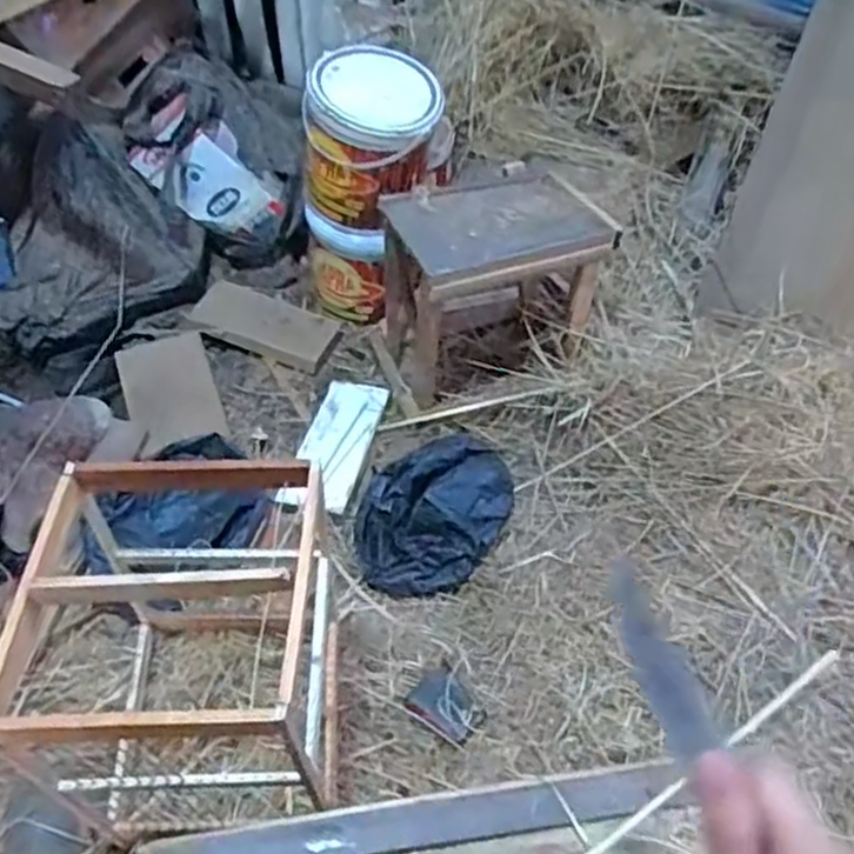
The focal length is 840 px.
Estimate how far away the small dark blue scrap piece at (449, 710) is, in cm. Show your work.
Endpoints: (418, 680), (477, 727)
Physical span ≈ 8.5 cm
Span in pixels = √((477 − 418)² + (727 − 680)²) = 75 px
Depth = focal length × physical span / span in pixels = 840 × 8.5 / 75 = 95.2 cm
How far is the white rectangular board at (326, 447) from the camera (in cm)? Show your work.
Endpoints: (353, 382), (297, 506)
Physical span ≈ 18.7 cm
Span in pixels = √((353 − 297)² + (506 − 382)²) = 136 px
Depth = focal length × physical span / span in pixels = 840 × 18.7 / 136 = 115.5 cm
